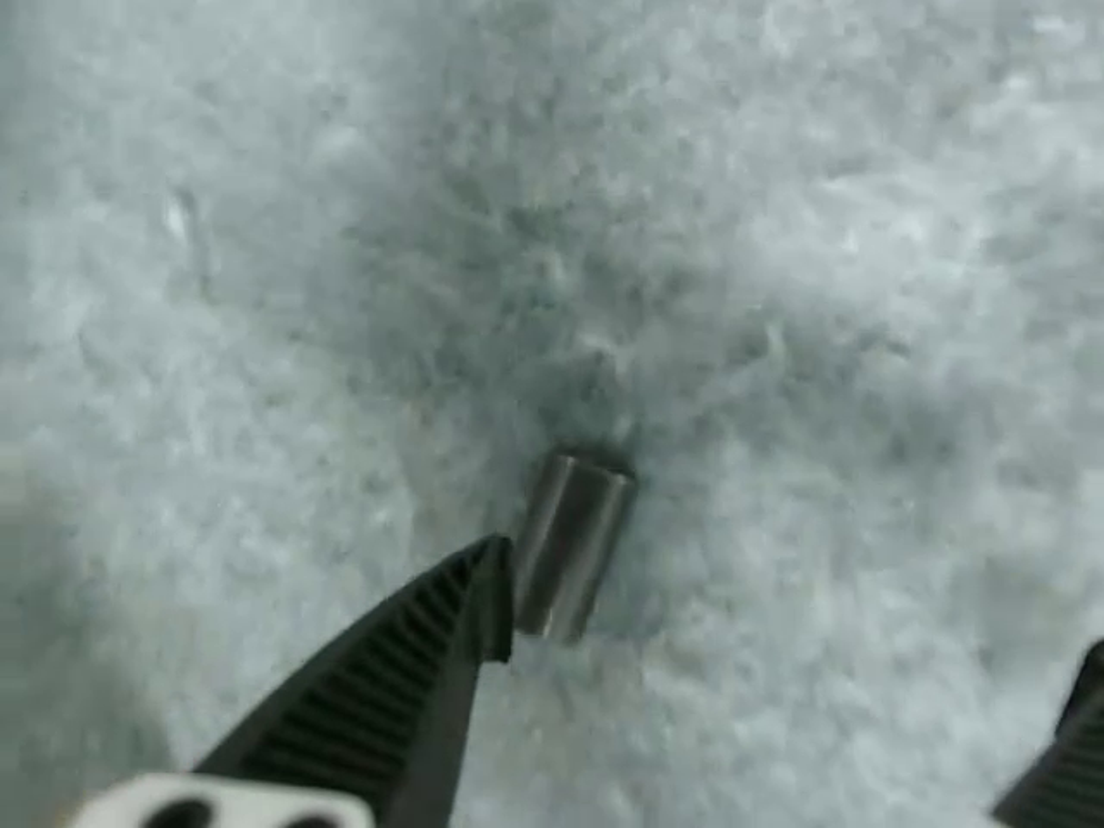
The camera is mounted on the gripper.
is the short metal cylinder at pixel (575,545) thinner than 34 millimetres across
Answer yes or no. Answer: Yes
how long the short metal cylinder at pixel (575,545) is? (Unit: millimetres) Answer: ~34 millimetres
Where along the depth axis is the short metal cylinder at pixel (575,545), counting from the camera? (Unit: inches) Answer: ~5.6 inches
